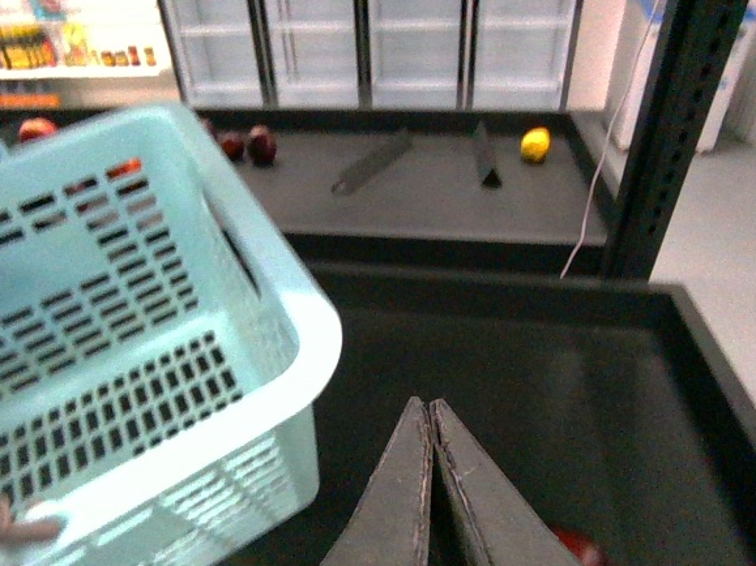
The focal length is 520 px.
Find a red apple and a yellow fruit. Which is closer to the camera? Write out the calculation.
Red apple: pixel (594, 552), depth ≈ 46.8 cm
Yellow fruit: pixel (535, 141), depth ≈ 124.7 cm
Comparison: 46.8 < 124.7
Closer to the camera: red apple
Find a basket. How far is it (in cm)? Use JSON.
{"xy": [150, 365], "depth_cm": 44.9}
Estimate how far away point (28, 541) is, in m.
0.164
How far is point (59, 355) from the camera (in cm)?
41.9
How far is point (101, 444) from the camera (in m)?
0.414
